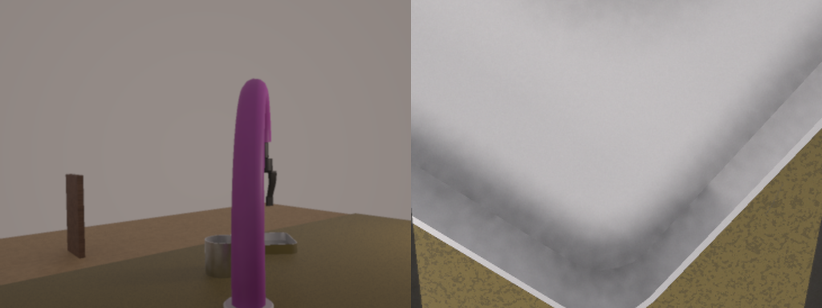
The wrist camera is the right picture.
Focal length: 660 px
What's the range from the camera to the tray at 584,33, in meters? 0.196 meters
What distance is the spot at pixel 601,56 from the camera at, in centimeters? 19.9 centimeters
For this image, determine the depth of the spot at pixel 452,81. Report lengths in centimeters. 20.3 centimeters
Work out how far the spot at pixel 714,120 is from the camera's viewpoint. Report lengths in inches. 8.2 inches
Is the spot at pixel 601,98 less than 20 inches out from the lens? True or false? true
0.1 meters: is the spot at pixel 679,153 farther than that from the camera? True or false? true
